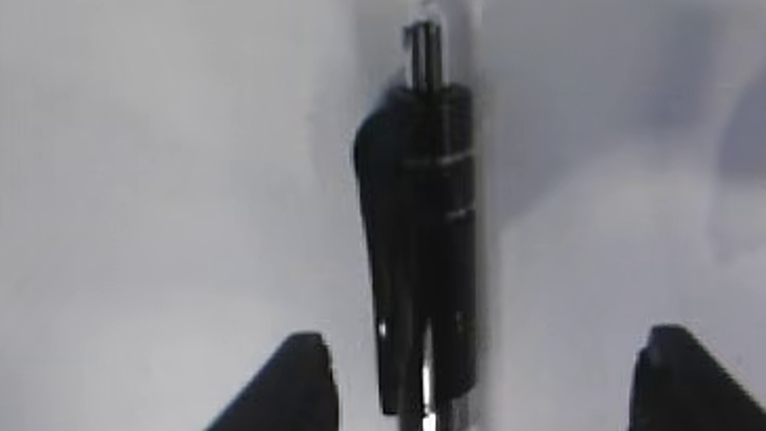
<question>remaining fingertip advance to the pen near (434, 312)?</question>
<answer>1.8 cm</answer>
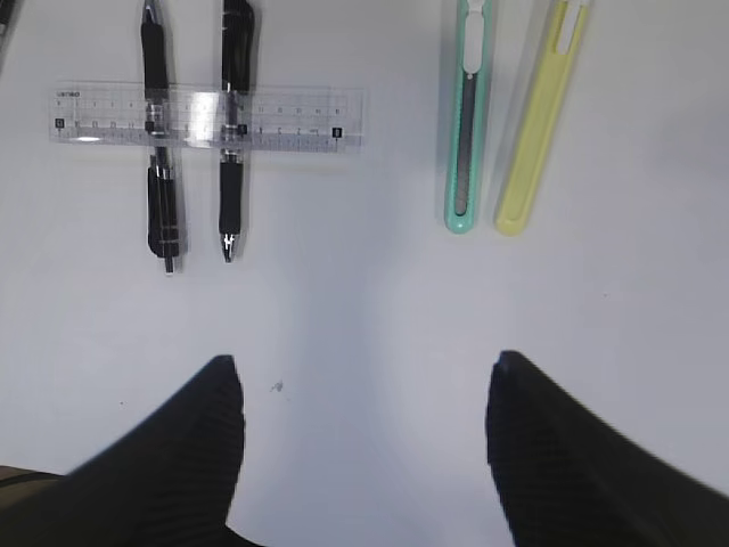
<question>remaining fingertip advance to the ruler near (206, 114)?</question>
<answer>20.5 cm</answer>
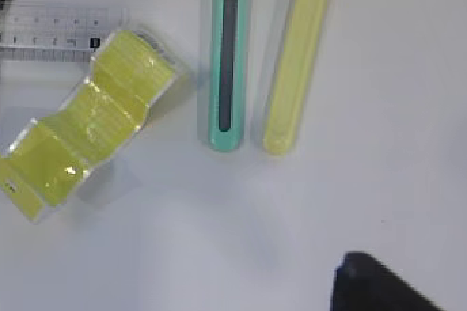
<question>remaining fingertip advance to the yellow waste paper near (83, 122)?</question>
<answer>20.7 cm</answer>
